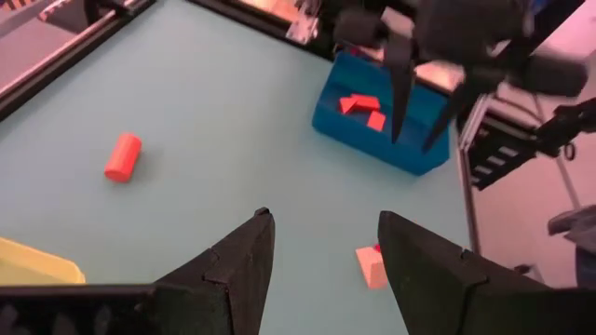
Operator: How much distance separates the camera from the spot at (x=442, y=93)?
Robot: 72.1 centimeters.
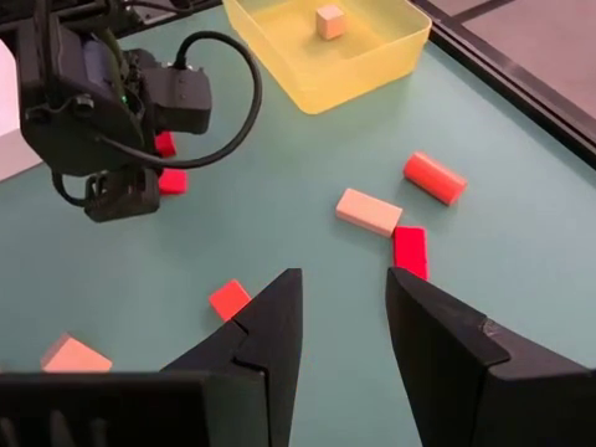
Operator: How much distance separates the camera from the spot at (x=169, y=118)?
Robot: 34.0 centimeters.
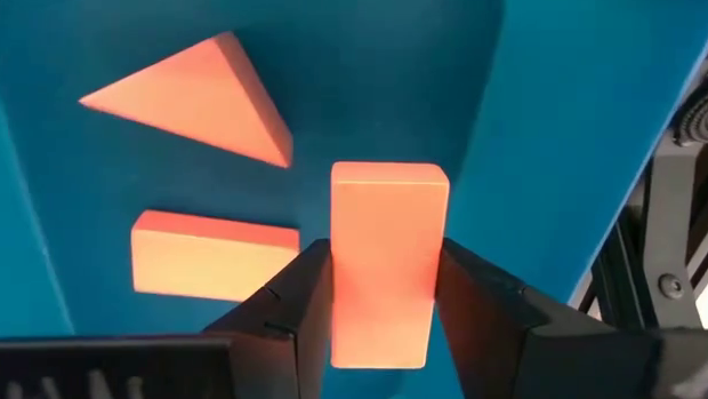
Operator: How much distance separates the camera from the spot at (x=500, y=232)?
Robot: 14.0 centimeters.
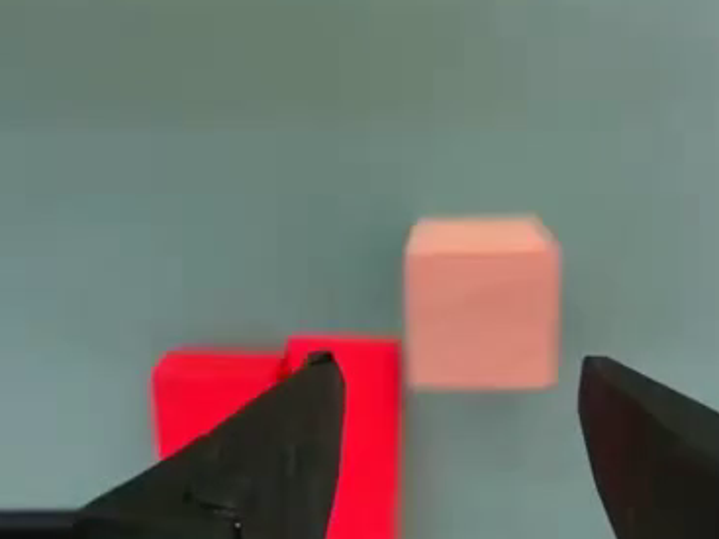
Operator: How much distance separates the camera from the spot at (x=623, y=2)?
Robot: 13.5 centimeters.
